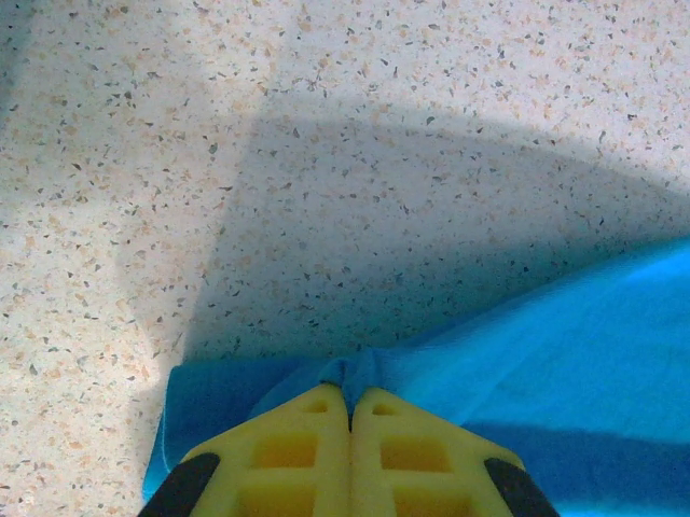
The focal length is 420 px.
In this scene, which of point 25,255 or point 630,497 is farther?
point 630,497

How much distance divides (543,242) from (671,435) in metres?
0.111

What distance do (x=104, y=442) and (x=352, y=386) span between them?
130mm

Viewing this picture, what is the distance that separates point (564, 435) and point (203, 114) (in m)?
0.210

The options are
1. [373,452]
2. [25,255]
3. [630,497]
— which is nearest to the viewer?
[373,452]

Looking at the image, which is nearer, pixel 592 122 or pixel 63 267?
pixel 63 267

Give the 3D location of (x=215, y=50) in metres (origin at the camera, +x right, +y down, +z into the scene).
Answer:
(-0.052, -0.083, 0.165)

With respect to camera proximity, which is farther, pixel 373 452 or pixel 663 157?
pixel 663 157

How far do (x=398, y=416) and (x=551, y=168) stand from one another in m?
0.160

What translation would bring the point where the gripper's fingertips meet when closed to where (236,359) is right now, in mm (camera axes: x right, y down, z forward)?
(-46, 7, 79)

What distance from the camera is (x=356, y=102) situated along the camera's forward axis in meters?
0.176

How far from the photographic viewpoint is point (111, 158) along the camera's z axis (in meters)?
0.160

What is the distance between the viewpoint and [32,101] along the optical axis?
155 mm

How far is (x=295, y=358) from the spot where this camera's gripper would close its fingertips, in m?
0.084

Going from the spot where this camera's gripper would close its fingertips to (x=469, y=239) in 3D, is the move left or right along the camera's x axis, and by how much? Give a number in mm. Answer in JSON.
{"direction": "right", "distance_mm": 54}

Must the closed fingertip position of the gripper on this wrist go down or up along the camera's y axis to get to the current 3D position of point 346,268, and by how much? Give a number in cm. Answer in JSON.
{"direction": "up", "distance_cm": 3.0}

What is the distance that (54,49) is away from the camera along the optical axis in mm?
155

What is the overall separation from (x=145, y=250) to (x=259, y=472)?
0.128 m

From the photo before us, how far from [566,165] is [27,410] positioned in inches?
9.82

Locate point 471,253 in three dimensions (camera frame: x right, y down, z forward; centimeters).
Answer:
(5.7, -0.2, 18.7)

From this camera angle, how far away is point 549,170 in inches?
7.58

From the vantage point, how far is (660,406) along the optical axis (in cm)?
19.9

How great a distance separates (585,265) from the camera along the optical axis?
19.8cm

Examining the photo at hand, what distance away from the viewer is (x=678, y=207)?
0.674 feet

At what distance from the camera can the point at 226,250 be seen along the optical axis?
0.556 ft

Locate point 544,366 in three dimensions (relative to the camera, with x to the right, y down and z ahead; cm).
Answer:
(9.0, 4.9, 18.9)

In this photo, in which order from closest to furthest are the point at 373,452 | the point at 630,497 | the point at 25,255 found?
the point at 373,452, the point at 25,255, the point at 630,497
